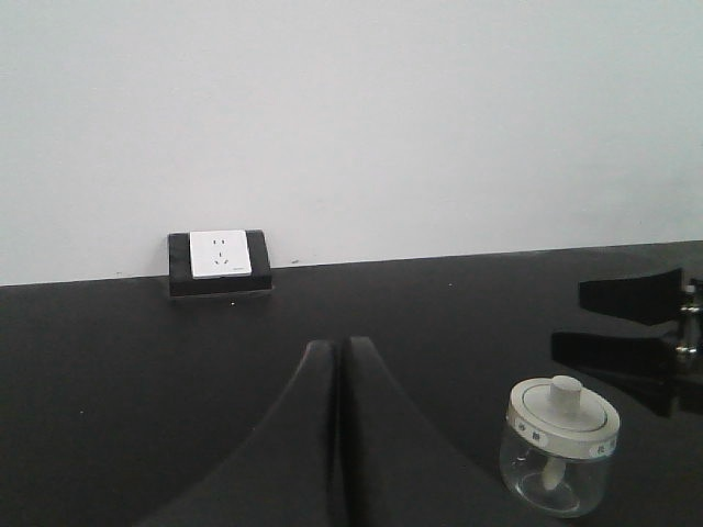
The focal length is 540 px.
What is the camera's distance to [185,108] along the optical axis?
0.77m

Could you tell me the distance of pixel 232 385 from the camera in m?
0.56

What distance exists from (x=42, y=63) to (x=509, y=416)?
0.69m

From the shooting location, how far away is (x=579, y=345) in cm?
35.2

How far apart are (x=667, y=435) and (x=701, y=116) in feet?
2.56

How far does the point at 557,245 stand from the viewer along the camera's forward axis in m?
1.06

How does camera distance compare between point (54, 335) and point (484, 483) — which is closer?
point (484, 483)

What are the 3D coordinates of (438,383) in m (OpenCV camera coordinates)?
(0.108, 0.155, 0.587)

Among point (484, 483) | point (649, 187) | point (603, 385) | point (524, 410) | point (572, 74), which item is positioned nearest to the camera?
point (484, 483)

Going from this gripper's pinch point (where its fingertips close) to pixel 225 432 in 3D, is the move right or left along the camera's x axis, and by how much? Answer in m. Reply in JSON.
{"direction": "left", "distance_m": 0.102}

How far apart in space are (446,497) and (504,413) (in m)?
0.52

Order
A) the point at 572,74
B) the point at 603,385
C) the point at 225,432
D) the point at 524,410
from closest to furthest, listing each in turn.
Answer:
the point at 524,410 < the point at 225,432 < the point at 603,385 < the point at 572,74

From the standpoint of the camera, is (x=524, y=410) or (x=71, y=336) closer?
(x=524, y=410)

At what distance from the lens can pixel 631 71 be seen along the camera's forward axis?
96.3 cm

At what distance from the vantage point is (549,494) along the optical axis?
40.1 centimetres

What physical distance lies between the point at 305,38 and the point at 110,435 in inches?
22.60

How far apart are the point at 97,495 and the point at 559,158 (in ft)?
2.91

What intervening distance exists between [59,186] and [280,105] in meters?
0.33

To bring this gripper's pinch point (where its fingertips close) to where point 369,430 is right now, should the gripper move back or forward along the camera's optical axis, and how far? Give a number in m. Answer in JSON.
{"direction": "back", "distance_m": 0.040}

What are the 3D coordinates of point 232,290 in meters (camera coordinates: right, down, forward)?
(-0.154, 0.074, 0.786)

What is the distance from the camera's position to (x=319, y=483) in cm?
6.6

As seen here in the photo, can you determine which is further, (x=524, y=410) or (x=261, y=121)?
(x=261, y=121)

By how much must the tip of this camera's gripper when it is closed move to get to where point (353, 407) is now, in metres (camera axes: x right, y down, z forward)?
(0.002, -0.002, -0.029)

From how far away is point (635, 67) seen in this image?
37.90 inches

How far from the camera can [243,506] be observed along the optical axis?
6.0 cm

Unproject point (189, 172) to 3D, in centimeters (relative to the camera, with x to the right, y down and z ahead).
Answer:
(-22.1, -9.9, 80.6)

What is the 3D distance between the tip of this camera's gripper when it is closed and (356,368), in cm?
2.1
